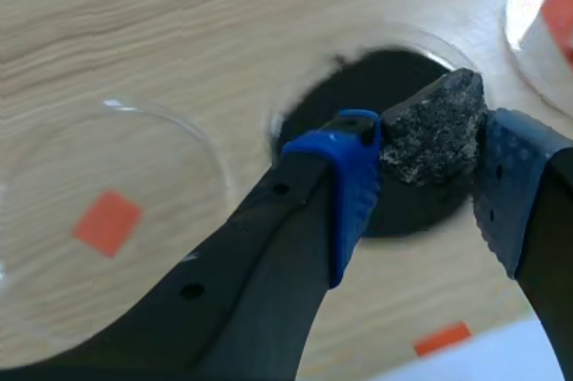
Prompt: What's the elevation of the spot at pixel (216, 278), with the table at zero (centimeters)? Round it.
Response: 12 centimeters

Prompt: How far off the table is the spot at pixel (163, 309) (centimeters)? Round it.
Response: 13 centimeters

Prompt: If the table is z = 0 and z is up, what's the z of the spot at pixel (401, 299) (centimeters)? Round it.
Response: 0 centimeters

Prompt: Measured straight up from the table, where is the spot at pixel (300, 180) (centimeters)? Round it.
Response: 10 centimeters

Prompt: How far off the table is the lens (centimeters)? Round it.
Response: 20 centimeters

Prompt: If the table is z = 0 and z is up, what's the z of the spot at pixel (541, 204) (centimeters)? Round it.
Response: 9 centimeters

